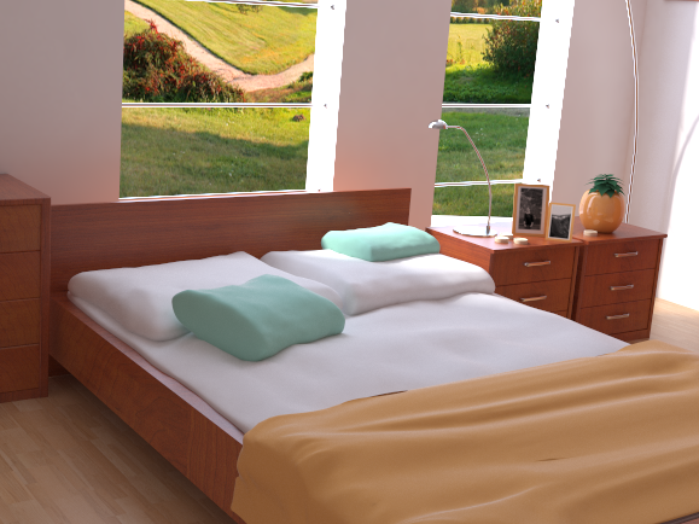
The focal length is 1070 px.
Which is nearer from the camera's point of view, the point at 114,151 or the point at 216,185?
the point at 114,151

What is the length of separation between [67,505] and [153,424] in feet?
0.95

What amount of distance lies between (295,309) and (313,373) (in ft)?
0.85

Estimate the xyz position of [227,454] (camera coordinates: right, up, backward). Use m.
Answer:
(-0.27, -0.43, -2.38)

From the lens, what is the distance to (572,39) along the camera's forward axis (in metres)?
4.71

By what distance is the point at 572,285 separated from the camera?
403 centimetres

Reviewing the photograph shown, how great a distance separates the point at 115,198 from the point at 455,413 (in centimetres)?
169

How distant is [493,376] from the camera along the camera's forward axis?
2.72m

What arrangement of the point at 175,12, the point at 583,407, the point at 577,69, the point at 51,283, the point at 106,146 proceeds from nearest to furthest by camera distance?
the point at 583,407
the point at 51,283
the point at 106,146
the point at 577,69
the point at 175,12

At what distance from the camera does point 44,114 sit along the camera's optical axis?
3.43m

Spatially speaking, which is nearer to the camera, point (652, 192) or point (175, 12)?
point (652, 192)

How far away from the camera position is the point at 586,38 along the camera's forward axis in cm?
476

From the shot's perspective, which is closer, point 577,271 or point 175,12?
point 577,271

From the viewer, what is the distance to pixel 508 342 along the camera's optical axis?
10.3 feet

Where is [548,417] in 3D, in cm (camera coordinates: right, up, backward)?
(45, -35, -247)

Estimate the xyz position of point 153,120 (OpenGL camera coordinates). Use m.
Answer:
(-1.09, 0.79, -5.91)

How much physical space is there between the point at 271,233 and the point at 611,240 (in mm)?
1296

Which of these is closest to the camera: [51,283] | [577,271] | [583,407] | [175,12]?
[583,407]

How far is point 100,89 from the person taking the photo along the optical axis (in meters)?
3.52

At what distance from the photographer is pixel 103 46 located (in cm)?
349

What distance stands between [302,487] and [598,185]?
2.41m

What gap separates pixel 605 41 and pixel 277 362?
2.77m

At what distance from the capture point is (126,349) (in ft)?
9.39
